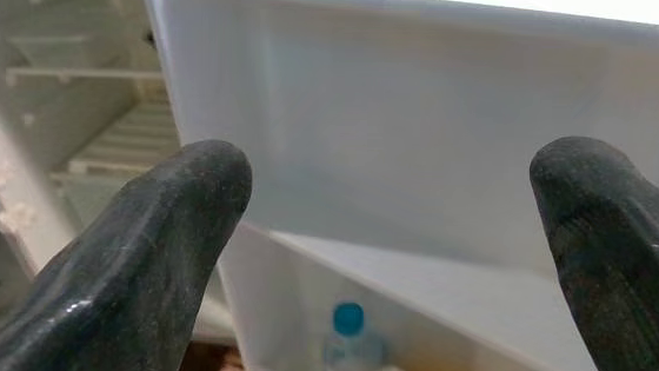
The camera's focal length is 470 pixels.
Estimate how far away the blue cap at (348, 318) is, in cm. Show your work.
True size ≈ 3.1 cm
Opposite edges: (348, 303), (348, 336)
Size in the image = 336 - 303 = 33 px
Distance from the camera = focal length * true size / size in the image = 470 * 3.1 / 33 = 44.2 cm
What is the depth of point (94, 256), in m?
0.06
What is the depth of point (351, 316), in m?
0.46
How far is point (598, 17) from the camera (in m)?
0.17
